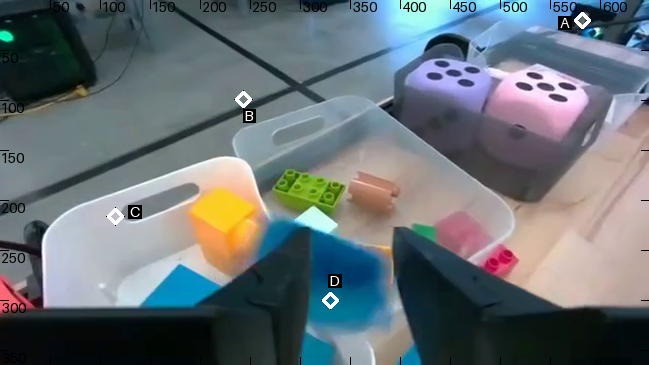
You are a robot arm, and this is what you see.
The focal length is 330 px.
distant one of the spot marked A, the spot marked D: the spot marked A
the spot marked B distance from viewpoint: 211cm
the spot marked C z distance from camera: 24cm
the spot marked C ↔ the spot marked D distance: 19cm
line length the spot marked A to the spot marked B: 210cm
